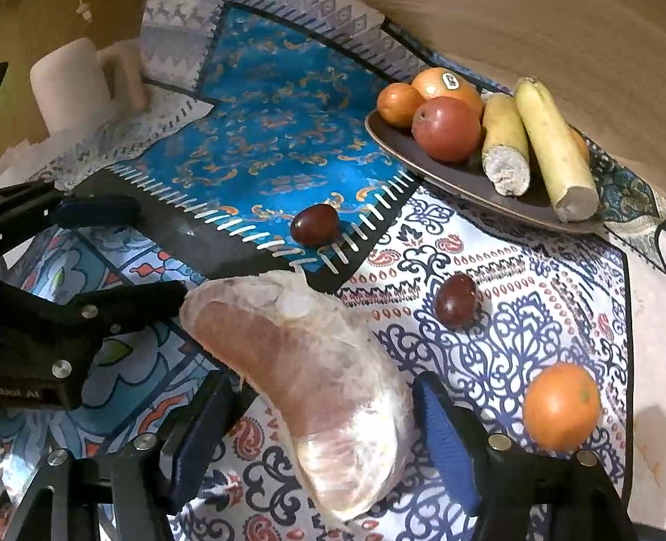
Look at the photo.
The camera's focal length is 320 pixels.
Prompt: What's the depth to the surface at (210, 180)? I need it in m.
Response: ~0.206 meters

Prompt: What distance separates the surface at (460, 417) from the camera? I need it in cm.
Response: ~8.0 centimeters

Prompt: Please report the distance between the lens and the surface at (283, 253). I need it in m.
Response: ~0.160 meters

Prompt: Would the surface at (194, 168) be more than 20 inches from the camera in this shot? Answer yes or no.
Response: No

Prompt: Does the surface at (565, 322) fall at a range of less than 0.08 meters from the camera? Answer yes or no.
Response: No

